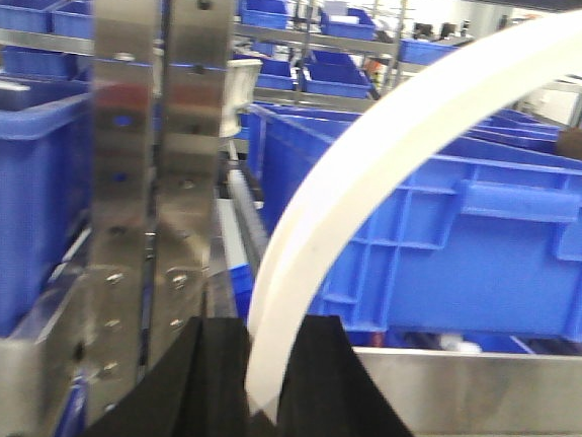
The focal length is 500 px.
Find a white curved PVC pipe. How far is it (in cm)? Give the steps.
Pixel: (366, 159)
Endpoints: (249, 333), (544, 17)
Apparent size = √((544 − 249)² + (333 − 17)²) = 432 px
Physical size ≈ 8.3 cm
Depth = focal length × physical size ÷ apparent size = 500 × 8.3 ÷ 432 = 9.6 cm
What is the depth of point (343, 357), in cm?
9.2
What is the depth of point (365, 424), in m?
0.08
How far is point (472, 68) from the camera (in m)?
0.09
